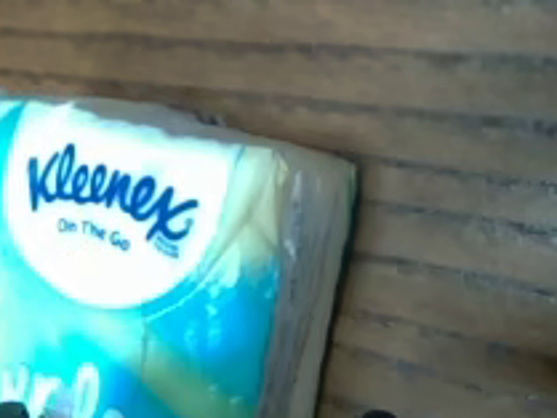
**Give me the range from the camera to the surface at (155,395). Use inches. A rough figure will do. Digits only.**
4

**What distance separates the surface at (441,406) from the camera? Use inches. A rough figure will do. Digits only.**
5

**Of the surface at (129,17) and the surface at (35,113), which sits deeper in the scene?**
surface at (129,17)

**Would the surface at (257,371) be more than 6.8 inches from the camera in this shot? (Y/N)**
N

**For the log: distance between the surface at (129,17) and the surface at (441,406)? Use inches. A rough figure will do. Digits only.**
3

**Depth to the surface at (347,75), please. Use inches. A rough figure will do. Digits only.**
5

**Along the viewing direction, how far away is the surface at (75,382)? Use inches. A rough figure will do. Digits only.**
5

